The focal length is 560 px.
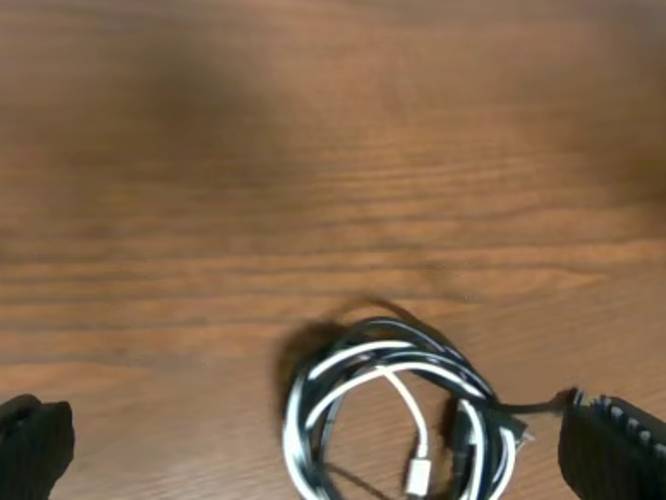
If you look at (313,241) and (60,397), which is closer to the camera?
(60,397)

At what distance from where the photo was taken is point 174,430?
269 millimetres

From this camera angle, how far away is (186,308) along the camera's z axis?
284 mm

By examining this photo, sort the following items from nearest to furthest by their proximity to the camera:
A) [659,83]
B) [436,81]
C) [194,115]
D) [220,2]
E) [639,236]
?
[194,115], [220,2], [436,81], [639,236], [659,83]

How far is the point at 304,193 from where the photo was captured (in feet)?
1.044

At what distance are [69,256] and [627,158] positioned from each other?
37.2 centimetres

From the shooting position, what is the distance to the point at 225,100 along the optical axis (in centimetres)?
31.6

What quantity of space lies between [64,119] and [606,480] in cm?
28.8

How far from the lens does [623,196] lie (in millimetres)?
393

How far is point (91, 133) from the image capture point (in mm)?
289

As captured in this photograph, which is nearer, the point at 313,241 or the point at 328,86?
the point at 313,241

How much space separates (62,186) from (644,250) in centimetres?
37.0

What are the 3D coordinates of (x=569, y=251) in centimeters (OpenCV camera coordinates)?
(15.3, 0.1, 36.7)

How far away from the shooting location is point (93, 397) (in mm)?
261

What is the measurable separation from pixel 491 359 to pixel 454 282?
0.164 feet

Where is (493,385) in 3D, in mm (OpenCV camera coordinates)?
(93, 78, 328)

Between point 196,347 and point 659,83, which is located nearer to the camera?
point 196,347

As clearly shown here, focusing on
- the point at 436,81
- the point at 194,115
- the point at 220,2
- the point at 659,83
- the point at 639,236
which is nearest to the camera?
the point at 194,115

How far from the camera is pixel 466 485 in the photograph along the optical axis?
295mm

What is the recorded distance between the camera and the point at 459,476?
0.298 metres

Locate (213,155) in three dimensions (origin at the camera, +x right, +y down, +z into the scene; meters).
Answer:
(-0.066, -0.052, 0.306)

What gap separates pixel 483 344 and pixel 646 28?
0.303m

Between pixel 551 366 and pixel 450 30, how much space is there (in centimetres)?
23.0
